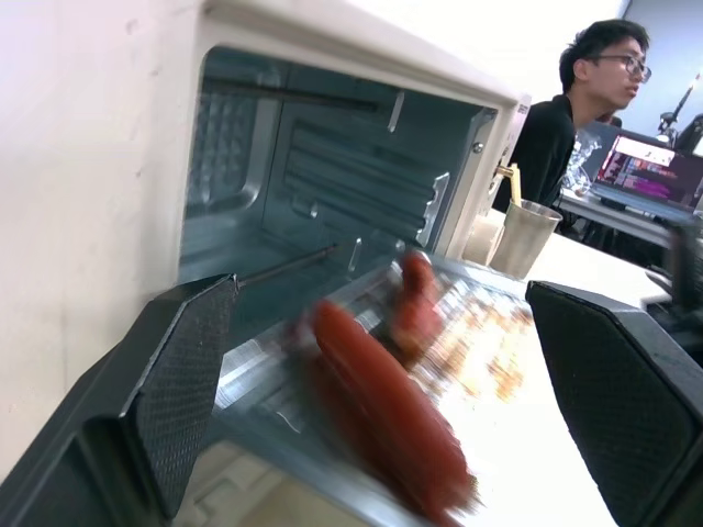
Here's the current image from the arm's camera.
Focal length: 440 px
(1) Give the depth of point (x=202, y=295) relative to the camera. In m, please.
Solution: 0.087 meters
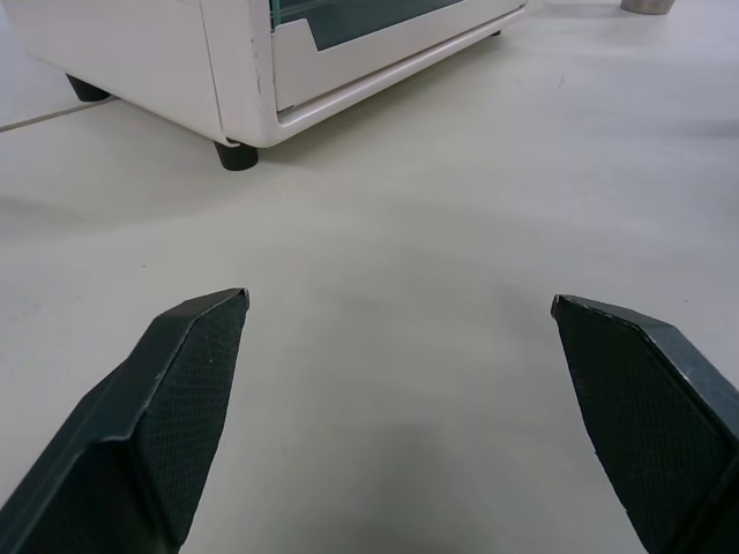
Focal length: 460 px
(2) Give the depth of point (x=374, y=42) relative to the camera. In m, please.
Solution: 0.230 meters
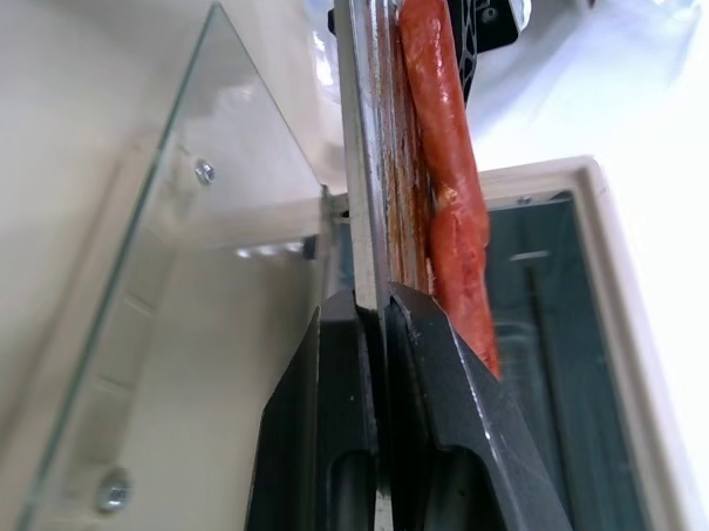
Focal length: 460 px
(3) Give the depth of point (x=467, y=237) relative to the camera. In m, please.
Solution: 0.134 meters
